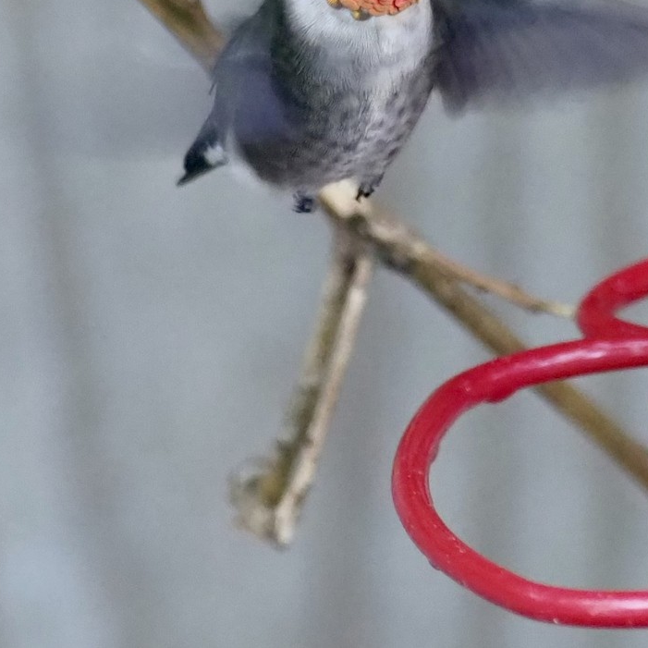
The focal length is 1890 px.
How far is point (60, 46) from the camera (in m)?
0.390
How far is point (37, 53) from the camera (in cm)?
38.7
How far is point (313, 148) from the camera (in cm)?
26.5
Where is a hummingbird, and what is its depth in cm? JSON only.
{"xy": [400, 40], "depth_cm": 25.7}
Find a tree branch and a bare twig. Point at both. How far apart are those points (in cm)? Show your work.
Tree branch: pixel (308, 400), depth ≈ 30.7 cm
Bare twig: pixel (482, 320), depth ≈ 29.2 cm
Gap across the image ≈ 3.1 cm
Depth gap = 30.7 − 29.2 = 1.5 cm
Straight-line distance = √(gap across the image² + depth gap²) = √(3.1² + 1.5²) = 3.4 cm
